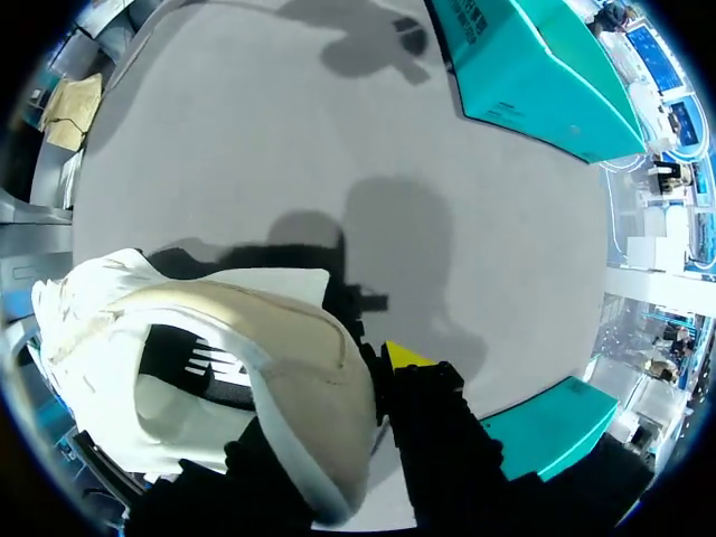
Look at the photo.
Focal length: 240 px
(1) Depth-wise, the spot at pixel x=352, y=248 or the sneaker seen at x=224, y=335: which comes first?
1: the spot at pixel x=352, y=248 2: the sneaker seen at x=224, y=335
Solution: 2
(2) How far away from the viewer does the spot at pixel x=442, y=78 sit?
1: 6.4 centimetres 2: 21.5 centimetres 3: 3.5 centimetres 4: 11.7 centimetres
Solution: 2
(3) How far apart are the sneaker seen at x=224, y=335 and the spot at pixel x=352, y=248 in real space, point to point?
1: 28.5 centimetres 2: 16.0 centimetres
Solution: 2
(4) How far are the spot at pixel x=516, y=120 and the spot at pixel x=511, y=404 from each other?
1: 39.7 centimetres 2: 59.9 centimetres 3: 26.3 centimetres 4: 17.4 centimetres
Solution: 1
